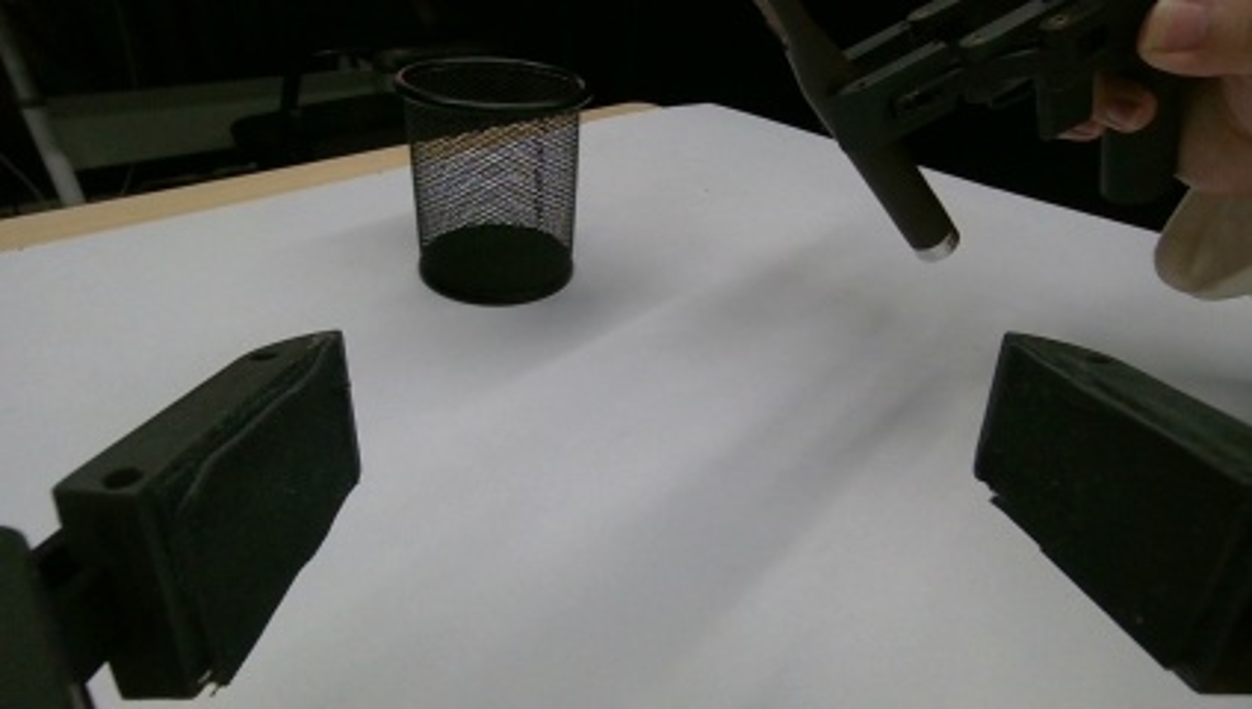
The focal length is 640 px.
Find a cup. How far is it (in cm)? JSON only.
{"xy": [494, 107], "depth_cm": 26.5}
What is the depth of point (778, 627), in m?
0.191
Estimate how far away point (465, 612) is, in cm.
18.6
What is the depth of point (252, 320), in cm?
29.4
